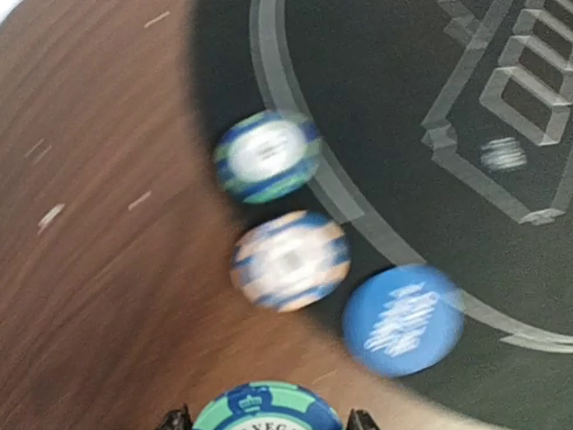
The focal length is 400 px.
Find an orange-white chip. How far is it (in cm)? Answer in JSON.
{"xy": [288, 261], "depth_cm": 17.0}
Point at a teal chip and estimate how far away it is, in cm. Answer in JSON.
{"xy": [267, 156], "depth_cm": 18.2}
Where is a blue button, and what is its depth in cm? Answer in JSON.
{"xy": [402, 319], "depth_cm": 16.7}
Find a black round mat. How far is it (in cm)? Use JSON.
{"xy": [441, 52], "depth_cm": 20.1}
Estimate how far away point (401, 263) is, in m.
0.18
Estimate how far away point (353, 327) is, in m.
0.17
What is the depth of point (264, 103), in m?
0.20
